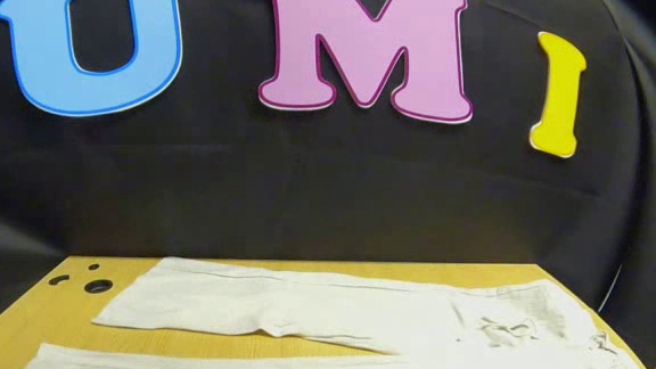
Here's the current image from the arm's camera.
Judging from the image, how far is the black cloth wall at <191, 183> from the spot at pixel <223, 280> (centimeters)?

Around 19.7 centimeters.

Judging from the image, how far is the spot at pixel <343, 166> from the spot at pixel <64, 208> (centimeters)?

Around 51.7 centimeters.

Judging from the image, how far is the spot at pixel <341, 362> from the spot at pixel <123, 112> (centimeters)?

Around 51.4 centimeters.

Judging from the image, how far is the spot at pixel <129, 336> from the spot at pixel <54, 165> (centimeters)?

Around 37.6 centimeters.

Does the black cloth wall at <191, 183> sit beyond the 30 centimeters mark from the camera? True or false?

true

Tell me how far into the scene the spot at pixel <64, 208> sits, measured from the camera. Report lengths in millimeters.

Roughly 550 millimeters.

